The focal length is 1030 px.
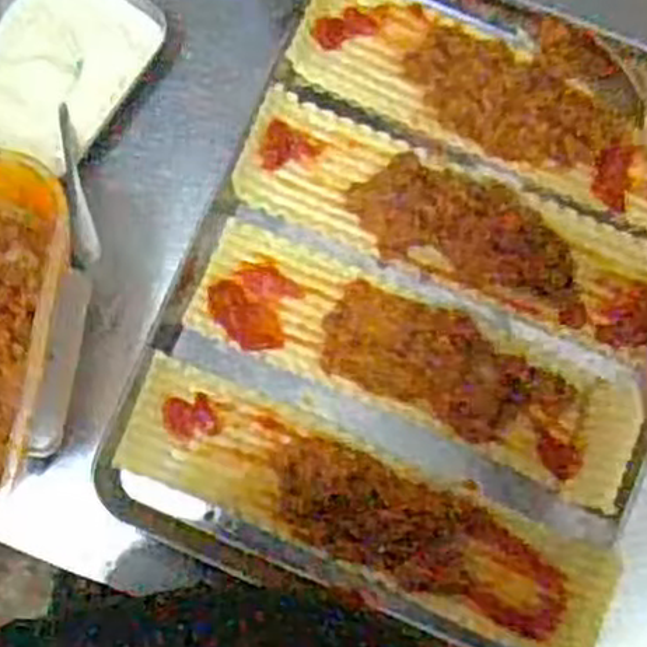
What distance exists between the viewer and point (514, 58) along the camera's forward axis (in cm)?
66.1

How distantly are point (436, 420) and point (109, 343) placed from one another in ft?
0.683

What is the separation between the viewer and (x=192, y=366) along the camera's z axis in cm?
63.5

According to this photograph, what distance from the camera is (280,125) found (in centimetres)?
65.2

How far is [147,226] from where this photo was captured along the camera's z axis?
63.8 centimetres

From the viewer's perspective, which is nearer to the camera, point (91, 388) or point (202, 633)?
point (202, 633)

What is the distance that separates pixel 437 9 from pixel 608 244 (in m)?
0.184

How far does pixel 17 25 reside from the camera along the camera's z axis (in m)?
0.624

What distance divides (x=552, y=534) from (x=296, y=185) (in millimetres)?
266

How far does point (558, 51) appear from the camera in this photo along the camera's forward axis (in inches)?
26.11

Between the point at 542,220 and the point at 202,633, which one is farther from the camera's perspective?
the point at 542,220

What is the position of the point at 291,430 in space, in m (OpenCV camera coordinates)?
(-0.020, 0.067, 0.638)

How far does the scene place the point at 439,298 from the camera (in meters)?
0.661

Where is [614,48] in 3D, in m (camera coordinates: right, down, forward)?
(0.181, -0.172, 0.665)

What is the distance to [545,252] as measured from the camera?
65.5 cm

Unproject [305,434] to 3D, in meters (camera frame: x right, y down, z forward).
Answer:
(-0.011, 0.069, 0.638)

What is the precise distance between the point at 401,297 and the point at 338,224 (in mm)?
60

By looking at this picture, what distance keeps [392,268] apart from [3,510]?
0.919 feet

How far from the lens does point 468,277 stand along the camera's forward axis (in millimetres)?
661

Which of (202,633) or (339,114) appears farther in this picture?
(339,114)

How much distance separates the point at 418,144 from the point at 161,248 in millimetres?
177
